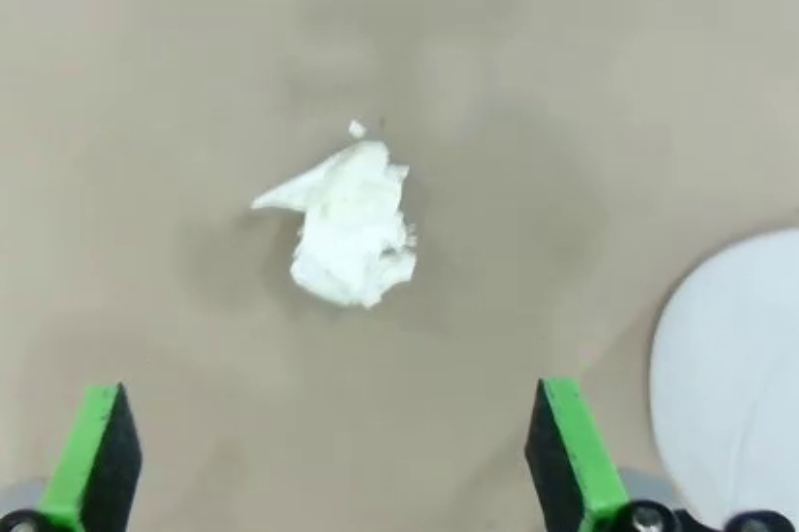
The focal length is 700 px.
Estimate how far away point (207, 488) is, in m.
0.308
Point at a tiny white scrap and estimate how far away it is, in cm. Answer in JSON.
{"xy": [358, 239], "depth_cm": 26.5}
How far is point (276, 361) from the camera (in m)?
0.296
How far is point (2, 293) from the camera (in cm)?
28.6
